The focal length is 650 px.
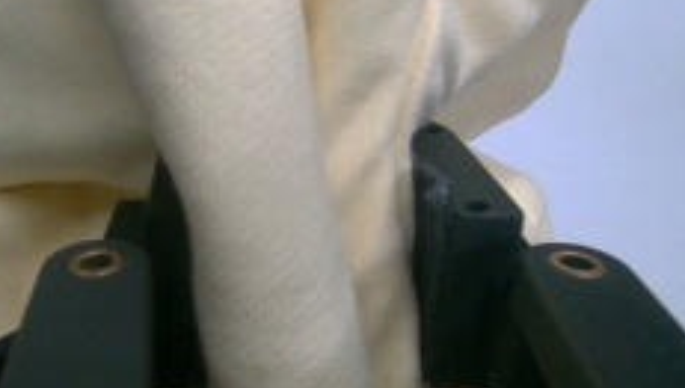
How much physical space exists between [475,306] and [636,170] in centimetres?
31.6

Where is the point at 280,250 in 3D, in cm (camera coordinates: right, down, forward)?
(-0.7, 0.6, 7.2)

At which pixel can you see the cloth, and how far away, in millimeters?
(283, 170), 72 millimeters

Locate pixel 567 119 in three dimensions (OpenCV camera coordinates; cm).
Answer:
(12.2, -4.0, 37.4)

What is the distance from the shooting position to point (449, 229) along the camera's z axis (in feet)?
0.28

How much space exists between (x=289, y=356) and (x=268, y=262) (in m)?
0.01

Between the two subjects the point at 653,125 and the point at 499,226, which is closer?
the point at 499,226

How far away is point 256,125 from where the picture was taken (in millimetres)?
72

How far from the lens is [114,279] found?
7.1 centimetres

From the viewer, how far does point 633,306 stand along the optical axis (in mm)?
74

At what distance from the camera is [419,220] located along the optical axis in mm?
89

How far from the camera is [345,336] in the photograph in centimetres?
7.4

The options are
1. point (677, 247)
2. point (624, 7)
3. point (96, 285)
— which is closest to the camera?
point (96, 285)

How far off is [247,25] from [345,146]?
0.067ft

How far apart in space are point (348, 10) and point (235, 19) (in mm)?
16

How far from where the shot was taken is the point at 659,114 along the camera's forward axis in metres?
0.40

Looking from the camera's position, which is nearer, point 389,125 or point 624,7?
point 389,125

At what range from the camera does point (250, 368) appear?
71mm
